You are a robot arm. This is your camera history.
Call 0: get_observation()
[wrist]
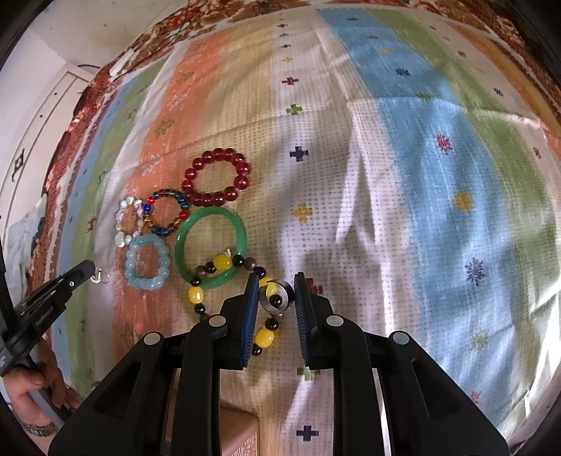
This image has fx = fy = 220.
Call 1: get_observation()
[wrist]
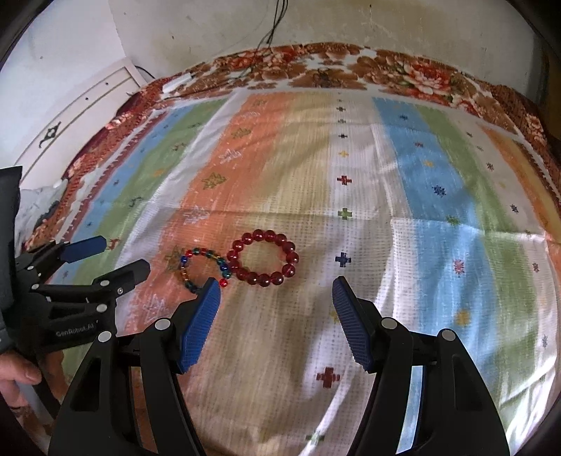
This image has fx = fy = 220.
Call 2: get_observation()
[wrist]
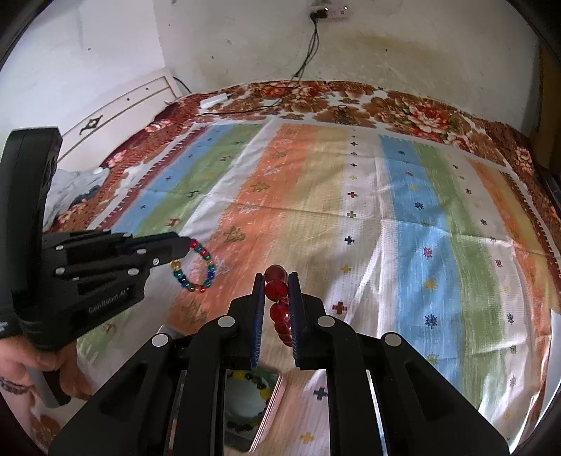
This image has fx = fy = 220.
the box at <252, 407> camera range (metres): 0.18
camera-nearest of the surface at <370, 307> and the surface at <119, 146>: surface at <370, 307>
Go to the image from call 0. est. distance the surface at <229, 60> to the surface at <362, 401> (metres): 0.42
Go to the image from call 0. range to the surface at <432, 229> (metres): 0.14
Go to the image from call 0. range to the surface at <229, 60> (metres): 0.27
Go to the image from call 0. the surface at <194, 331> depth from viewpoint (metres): 0.07
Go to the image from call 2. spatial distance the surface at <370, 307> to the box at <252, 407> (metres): 0.19
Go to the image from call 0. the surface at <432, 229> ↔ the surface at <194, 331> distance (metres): 0.17
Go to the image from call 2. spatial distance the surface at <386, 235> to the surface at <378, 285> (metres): 0.09
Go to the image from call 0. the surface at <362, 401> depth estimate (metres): 0.04
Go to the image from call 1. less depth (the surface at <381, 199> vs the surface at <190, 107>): surface at <381, 199>
